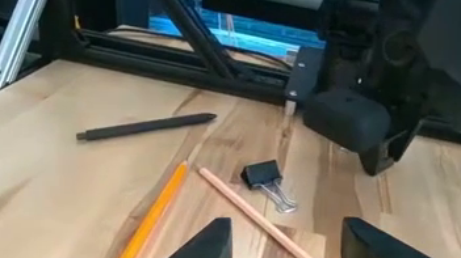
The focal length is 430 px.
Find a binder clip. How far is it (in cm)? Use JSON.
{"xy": [260, 173], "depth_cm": 36.8}
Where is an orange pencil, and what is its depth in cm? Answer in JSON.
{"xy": [141, 237], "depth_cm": 29.3}
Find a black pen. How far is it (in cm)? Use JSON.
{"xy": [108, 132], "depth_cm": 39.8}
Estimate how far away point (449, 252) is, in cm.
33.0
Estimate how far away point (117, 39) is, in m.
0.576
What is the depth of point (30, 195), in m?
0.319
